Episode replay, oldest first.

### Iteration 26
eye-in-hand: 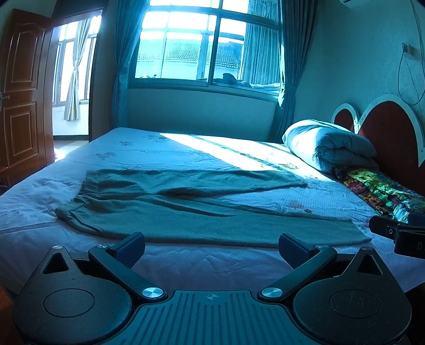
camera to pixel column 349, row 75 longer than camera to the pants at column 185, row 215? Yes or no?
yes

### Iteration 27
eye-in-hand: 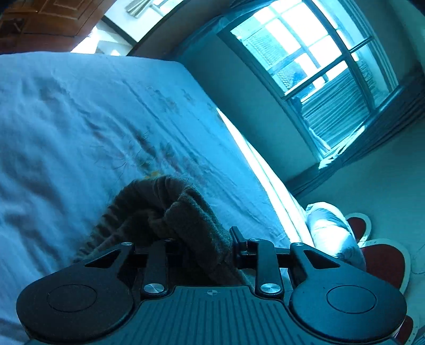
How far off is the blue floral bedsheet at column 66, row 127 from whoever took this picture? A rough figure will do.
20 cm
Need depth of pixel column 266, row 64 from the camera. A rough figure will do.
158 cm
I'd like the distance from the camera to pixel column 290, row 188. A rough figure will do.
192 cm
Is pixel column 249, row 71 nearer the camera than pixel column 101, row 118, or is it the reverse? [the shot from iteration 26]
pixel column 101, row 118
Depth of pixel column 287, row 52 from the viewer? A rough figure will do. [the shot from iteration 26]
175 cm
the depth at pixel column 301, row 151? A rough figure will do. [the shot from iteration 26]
121 cm
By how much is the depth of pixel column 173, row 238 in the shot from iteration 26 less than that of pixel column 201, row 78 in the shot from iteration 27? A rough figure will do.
104 cm
